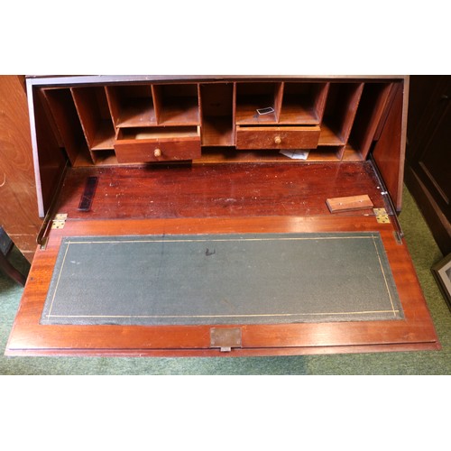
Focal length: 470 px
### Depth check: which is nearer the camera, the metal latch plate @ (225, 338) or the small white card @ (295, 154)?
the metal latch plate

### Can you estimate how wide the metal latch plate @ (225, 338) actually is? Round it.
0.06 m

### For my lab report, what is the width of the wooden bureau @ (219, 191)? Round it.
0.88 m

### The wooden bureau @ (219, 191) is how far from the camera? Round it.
1.18 m

